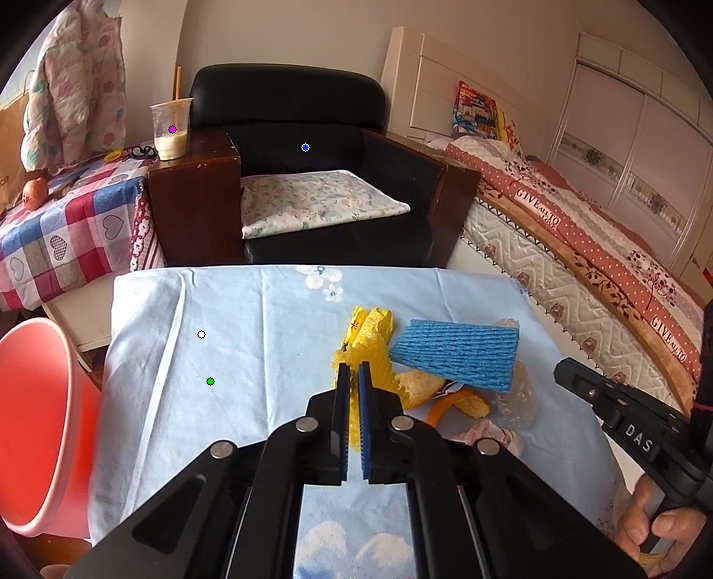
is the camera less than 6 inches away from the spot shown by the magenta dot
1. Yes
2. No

2. No

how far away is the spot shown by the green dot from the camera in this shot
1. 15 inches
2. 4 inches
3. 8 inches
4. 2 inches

3. 8 inches

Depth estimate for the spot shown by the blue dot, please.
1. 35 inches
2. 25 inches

1. 35 inches

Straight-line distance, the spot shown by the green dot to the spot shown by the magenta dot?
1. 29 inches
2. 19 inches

2. 19 inches

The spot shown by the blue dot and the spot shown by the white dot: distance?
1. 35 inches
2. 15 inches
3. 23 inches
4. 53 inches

1. 35 inches

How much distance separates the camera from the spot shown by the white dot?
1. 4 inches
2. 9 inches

2. 9 inches

